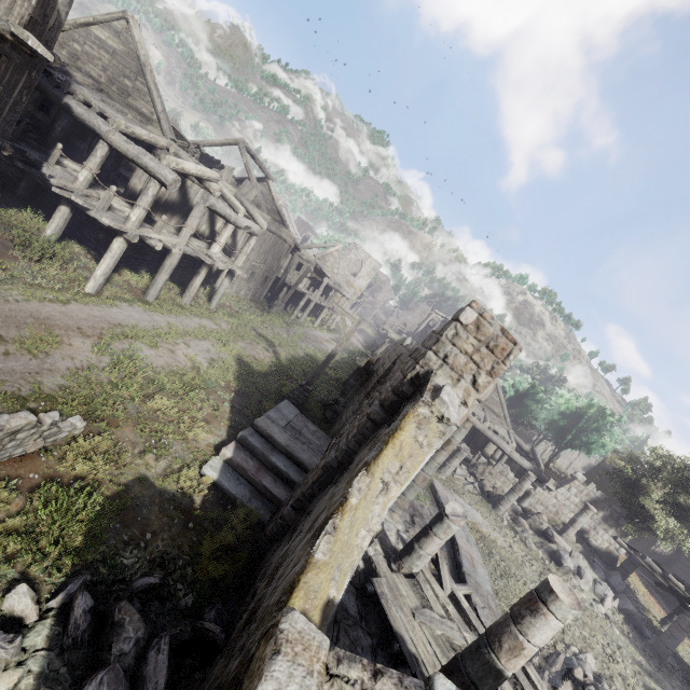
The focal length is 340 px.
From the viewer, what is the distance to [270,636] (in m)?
2.52

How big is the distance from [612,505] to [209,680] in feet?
80.9

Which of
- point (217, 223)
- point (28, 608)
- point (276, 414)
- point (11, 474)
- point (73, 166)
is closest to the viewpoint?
point (28, 608)

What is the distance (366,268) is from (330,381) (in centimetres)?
3494

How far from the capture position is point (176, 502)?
7.31 metres

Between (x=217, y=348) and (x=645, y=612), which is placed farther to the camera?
(x=645, y=612)

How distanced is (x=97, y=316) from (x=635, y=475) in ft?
95.5

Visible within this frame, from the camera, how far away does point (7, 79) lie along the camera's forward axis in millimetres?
9148

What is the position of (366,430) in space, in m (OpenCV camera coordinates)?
(0.42, 1.70, 6.84)

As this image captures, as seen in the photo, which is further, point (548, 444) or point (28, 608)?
point (548, 444)

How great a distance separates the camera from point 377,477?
551 centimetres

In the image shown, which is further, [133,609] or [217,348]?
[217,348]

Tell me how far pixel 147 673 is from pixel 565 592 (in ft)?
18.5

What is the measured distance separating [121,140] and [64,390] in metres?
8.90

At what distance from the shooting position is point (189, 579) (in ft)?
20.4

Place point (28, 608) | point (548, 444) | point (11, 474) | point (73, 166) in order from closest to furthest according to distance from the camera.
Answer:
point (28, 608), point (11, 474), point (73, 166), point (548, 444)

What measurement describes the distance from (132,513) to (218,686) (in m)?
3.75

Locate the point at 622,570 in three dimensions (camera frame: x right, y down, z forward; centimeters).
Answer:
(1453, 1183, 1806)

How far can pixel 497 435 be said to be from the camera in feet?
76.5

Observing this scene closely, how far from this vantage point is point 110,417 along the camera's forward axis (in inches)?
313

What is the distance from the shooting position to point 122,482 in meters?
6.89

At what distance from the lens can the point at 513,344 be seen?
6.38m

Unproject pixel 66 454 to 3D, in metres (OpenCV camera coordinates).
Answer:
(-5.28, 2.07, 6.54)
